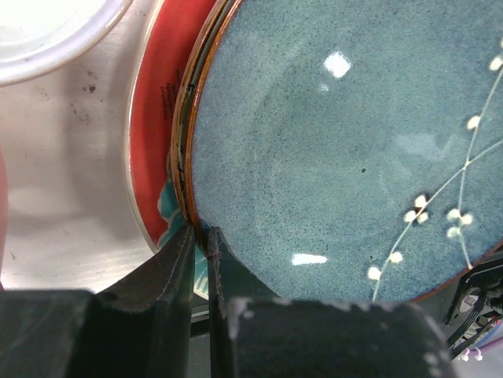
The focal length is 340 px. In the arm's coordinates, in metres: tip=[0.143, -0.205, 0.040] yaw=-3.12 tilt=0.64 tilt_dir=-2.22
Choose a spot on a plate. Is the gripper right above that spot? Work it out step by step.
Plate: at (366, 169)
Where the gripper would land: (195, 224)
Offset right in the picture ≈ 0.098 m
Offset up in the picture ≈ 0.015 m
Picture right, in the arm's axes = (cos(yaw), sin(yaw)) = (cos(-3.12), sin(-3.12)) = (-1.000, -0.022)
Picture up, in the arm's axes = (-sin(yaw), cos(yaw)) = (0.022, -1.000)
Move = offset right × picture right + offset up × picture up = 0.098 × (-1.000, -0.022) + 0.015 × (0.022, -1.000) = (-0.098, -0.017) m
New position = tip + move = (0.143, -0.205) + (-0.098, -0.017) = (0.045, -0.222) m
Length of the move = √((-0.098)² + (-0.017)²) = 0.099 m
Lined up (within 0.02 m)? 0.099 ≥ 0.02, so no
